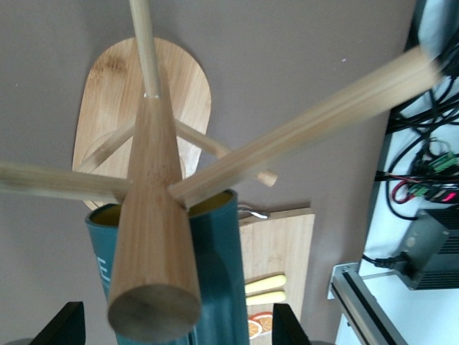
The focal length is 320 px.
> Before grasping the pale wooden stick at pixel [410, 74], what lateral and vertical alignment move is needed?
Right: 57 mm; up: 98 mm
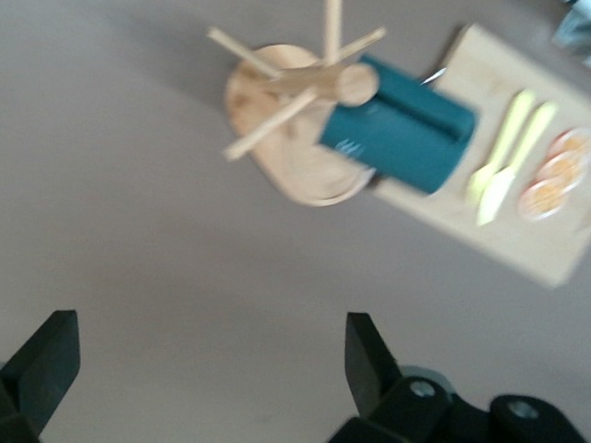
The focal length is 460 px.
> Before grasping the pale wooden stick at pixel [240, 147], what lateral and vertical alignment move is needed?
Right: 10 mm; up: 63 mm
